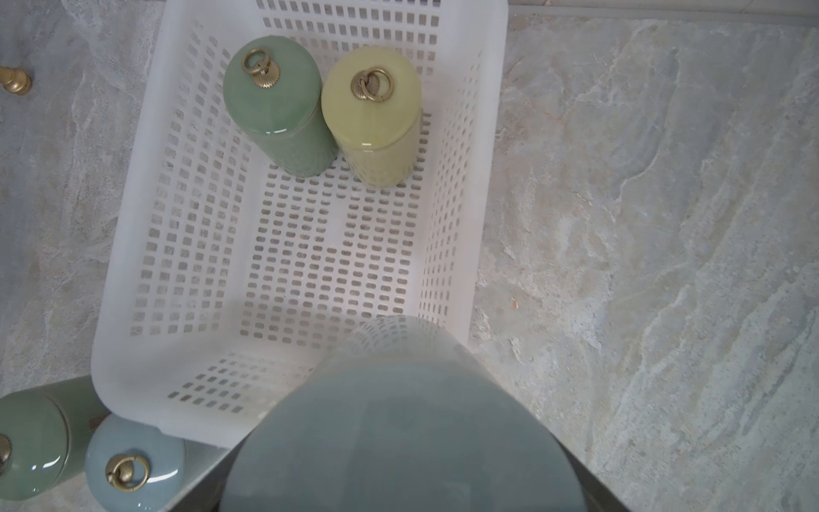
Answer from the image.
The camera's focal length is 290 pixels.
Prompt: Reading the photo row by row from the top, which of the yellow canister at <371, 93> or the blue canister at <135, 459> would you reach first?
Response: The yellow canister.

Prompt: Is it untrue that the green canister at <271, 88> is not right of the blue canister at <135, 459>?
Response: Yes.

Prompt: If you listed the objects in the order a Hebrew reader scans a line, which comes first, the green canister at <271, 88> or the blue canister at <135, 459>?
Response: The green canister.

